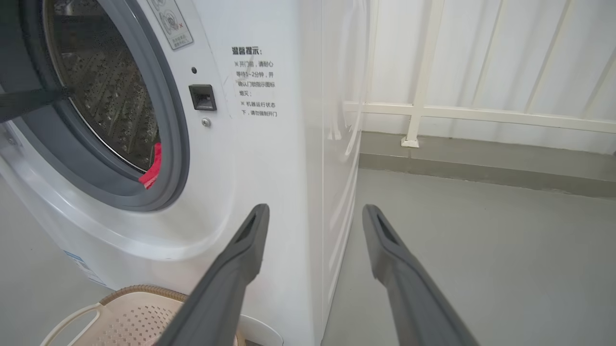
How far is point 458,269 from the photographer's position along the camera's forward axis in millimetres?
559

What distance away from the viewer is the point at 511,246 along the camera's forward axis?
60.9 cm

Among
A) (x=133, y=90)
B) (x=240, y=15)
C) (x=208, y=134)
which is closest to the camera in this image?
(x=240, y=15)

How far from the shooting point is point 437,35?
2.525ft

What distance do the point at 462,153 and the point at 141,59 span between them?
3.607 feet

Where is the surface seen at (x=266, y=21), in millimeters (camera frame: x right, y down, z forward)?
(-23, -88, 136)

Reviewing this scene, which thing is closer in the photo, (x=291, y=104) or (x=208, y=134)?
(x=291, y=104)

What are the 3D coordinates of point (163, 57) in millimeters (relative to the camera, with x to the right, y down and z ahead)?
(-117, -94, 191)

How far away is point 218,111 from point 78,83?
0.409 m

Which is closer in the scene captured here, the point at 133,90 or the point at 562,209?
the point at 133,90

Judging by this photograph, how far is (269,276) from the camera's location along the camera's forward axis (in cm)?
27.2

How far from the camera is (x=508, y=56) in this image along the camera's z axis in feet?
2.625

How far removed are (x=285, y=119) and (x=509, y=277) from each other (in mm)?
682

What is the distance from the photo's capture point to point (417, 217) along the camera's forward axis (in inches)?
28.62

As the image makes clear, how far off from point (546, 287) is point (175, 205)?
0.777 metres

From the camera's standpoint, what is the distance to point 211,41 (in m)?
0.152

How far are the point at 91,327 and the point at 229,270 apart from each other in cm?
49.4

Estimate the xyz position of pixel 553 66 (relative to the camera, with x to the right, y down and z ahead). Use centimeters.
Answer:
(87.3, -36.8, 76.9)

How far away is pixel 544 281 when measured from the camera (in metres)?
0.514

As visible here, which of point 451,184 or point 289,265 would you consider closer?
point 289,265

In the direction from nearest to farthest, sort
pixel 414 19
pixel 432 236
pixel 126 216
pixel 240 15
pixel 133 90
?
pixel 240 15
pixel 126 216
pixel 133 90
pixel 432 236
pixel 414 19

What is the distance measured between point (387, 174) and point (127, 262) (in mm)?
860

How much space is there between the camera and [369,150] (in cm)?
97.3
